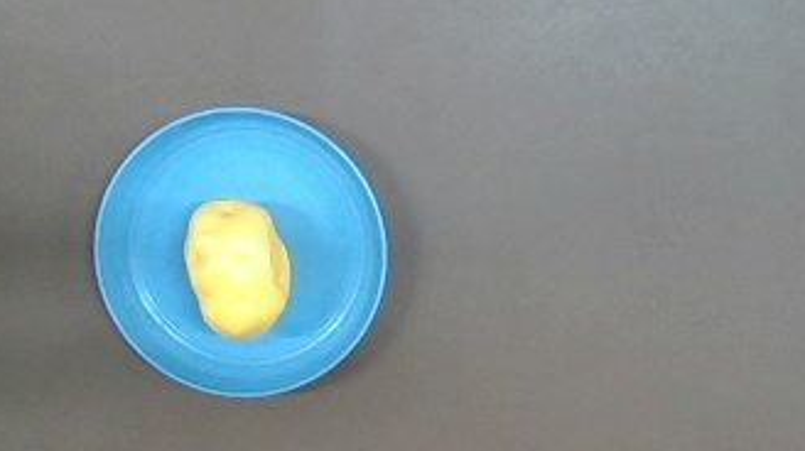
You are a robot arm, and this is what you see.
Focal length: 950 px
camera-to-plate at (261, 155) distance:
65 centimetres
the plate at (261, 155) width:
20 centimetres
